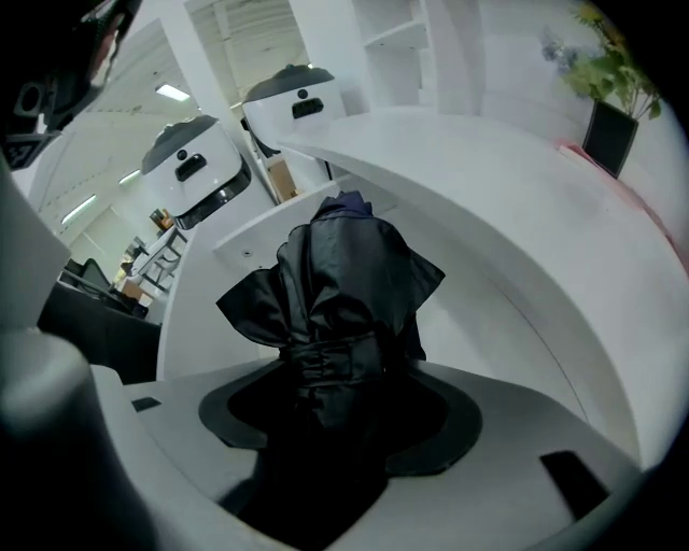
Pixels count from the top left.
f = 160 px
The folded black umbrella at (338, 285) — depth?
A) 92 mm B) 444 mm C) 155 mm D) 263 mm
A
What depth would a depth sensor at the camera report for the spot at pixel (290, 299)?
A) 149 mm B) 96 mm C) 230 mm D) 62 mm
B
What depth does the camera see the spot at pixel (295, 257) at?
A) 56 mm B) 169 mm C) 294 mm D) 98 mm
D
Kindly provide the distance between the spot at pixel (295, 257) and the folded black umbrella at (338, 285).
A) 18 mm B) 32 mm
B
